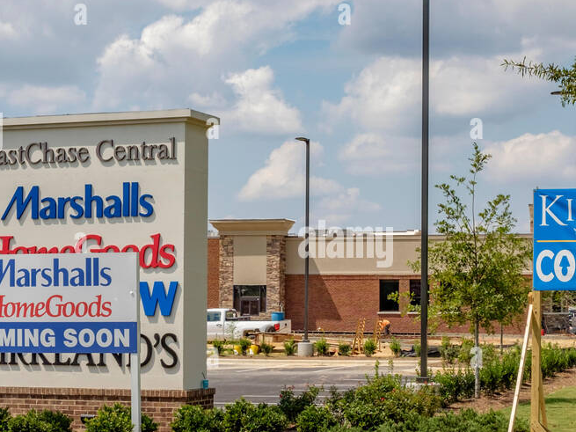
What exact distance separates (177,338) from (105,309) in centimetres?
128

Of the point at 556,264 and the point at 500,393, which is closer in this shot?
the point at 556,264

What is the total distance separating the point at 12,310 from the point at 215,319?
32.3m

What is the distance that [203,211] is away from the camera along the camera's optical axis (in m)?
16.0

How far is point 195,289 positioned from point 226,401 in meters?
7.67

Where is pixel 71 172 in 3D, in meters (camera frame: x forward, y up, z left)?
(16.39, 0.65, 3.29)

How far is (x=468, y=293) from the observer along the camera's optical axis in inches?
804

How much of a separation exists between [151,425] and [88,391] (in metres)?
2.21

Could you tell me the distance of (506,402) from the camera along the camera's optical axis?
20.2 meters

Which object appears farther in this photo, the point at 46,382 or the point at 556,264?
the point at 46,382

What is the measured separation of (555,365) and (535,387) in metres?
14.1

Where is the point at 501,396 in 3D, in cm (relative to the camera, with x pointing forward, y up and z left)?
(2115, -366, -435)

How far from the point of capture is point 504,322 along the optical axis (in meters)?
20.9

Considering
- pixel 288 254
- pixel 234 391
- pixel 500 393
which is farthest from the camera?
pixel 288 254

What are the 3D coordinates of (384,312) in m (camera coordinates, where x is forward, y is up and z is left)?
(53.73, -4.95, -4.95)

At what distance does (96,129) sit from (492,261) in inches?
331

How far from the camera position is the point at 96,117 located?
53.2ft

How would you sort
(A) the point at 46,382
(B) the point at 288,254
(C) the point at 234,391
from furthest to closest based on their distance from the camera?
(B) the point at 288,254 → (C) the point at 234,391 → (A) the point at 46,382

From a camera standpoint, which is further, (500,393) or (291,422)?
(500,393)

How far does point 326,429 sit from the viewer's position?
1406 centimetres

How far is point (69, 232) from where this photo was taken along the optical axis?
16.2 meters

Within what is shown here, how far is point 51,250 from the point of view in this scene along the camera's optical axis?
53.2 ft

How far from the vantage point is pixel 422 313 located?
21392mm
